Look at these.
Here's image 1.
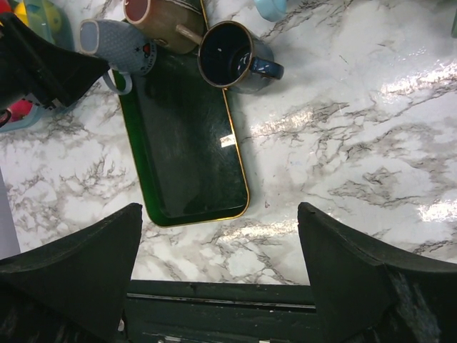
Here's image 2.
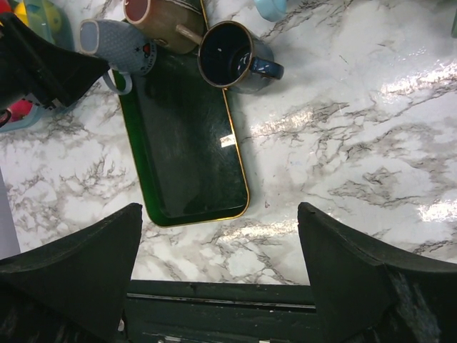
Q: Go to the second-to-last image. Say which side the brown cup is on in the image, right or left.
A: Left
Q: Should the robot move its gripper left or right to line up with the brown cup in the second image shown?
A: Left
